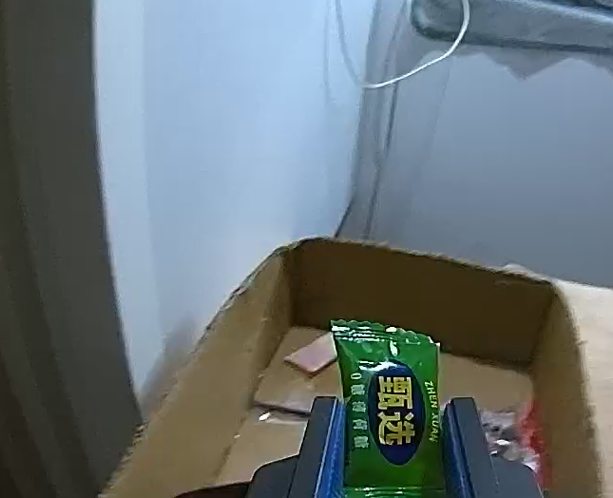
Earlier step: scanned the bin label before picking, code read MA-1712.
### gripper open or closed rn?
Closed on a packet

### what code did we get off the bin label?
MA-1712

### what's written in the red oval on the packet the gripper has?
The oval is dark blue, not red, and it reads 甄选 in yellow.

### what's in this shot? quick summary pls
A gripper holds a small green packet with yellow Chinese lettering above an open cardboard box with a few items inside, next to a pale wall.

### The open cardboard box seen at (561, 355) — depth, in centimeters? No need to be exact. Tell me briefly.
Estimated at 28cm.

